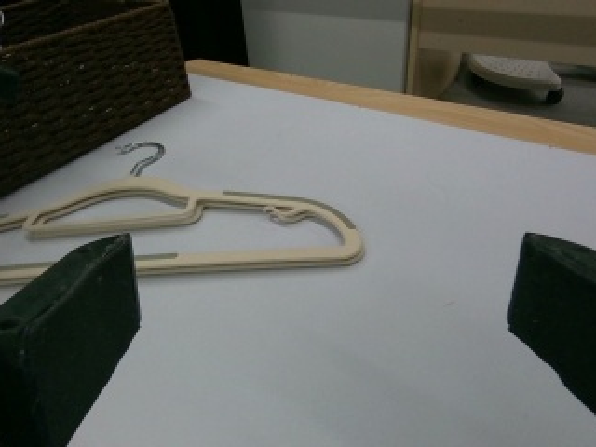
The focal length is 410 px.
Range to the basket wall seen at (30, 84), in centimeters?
38.5 cm

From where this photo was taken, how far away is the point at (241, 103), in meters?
0.519 m

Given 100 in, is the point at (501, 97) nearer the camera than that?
yes

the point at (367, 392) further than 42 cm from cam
no

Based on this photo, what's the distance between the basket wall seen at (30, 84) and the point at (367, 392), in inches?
16.2 in

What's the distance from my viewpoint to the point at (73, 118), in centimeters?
42.8 cm

